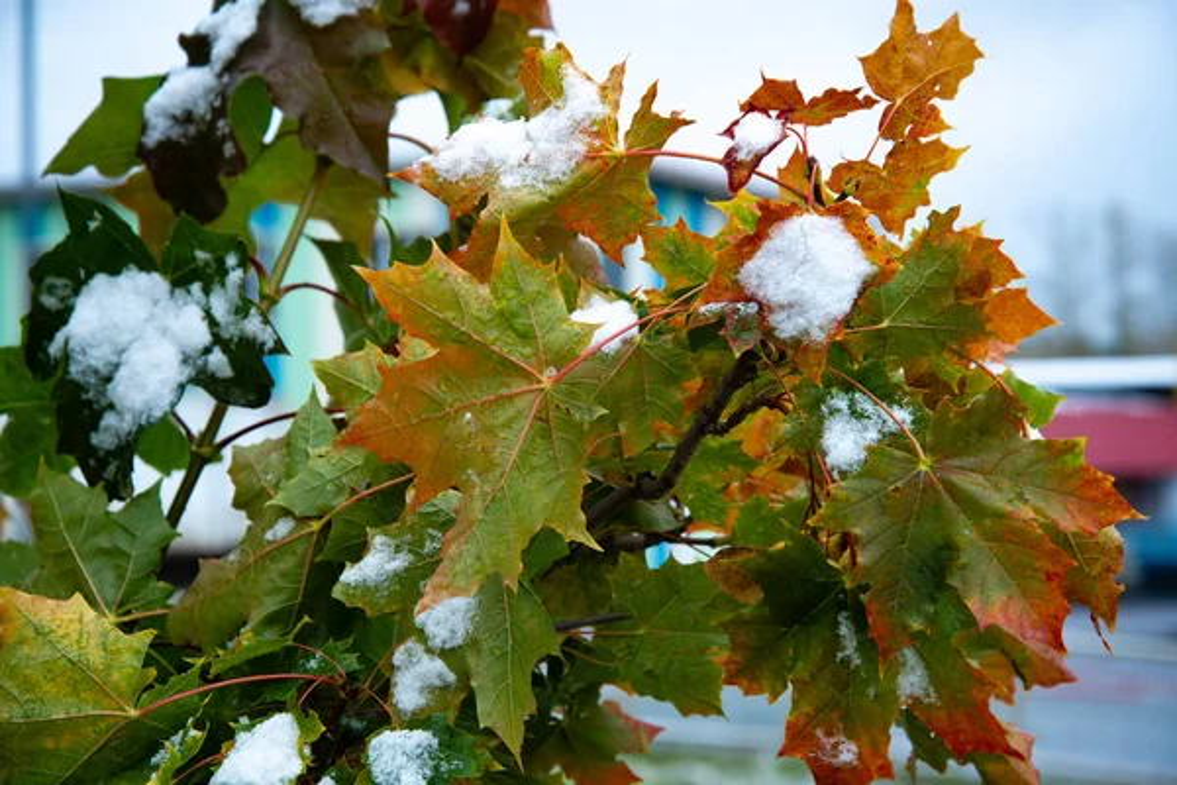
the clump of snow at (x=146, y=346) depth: 79 cm
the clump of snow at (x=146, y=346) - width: 6 cm
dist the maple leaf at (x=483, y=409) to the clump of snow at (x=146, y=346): 23 cm
